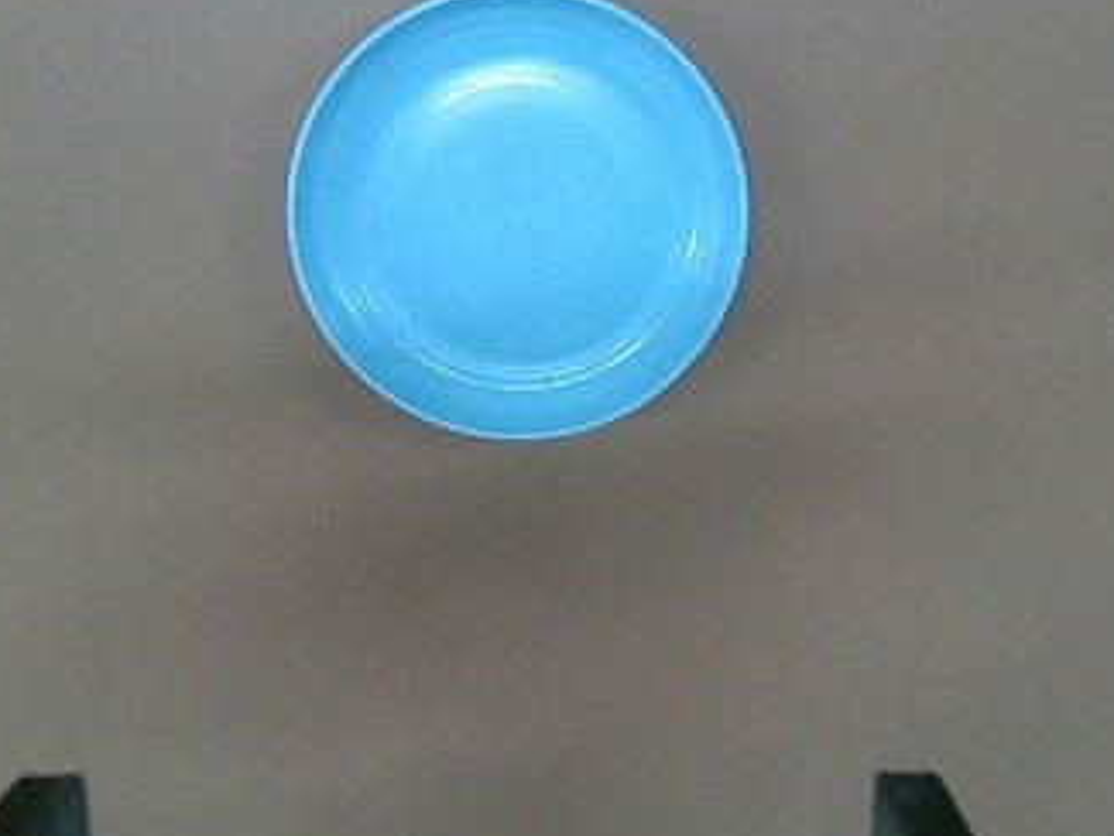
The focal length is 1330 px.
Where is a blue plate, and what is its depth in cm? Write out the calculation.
Location: (515, 207)
Edge pixels: (289, 210), (745, 210)
Span in pixels = 745 - 289 = 456 px
Actual span ≈ 19.6 cm
Distance = focal length * actual span / span in pixels = 1330 * 19.6 / 456 = 57.2 cm
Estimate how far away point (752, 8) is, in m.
0.581
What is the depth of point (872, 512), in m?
0.630
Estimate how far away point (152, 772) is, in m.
0.644
